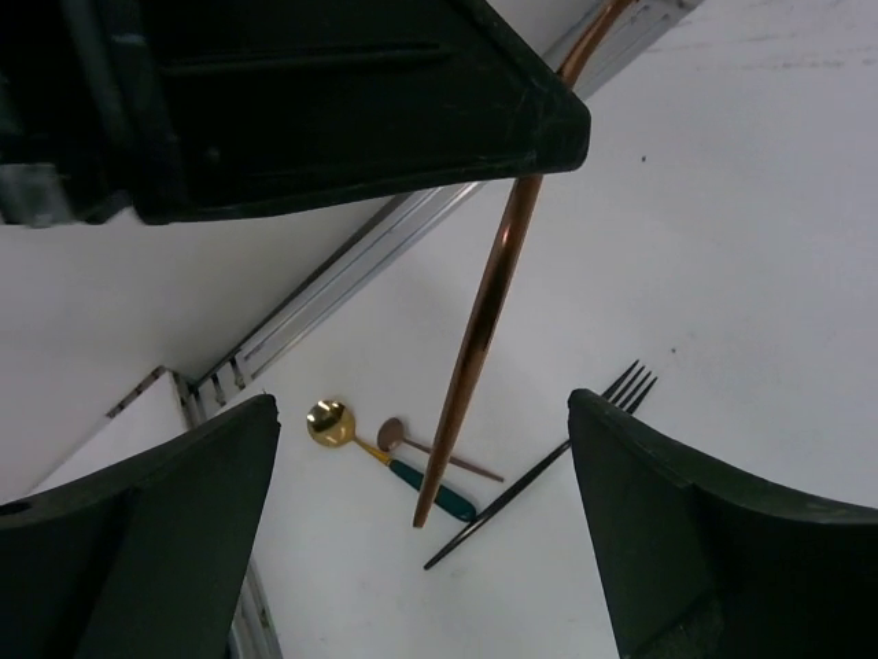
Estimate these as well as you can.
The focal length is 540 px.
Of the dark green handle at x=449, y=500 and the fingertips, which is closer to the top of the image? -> the fingertips
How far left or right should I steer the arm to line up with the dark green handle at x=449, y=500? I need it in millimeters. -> 11 to the right
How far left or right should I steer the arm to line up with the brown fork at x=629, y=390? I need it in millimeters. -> 139 to the right
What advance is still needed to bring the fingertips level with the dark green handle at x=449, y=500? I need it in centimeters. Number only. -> 8.4
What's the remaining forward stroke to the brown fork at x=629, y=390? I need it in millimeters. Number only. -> 135
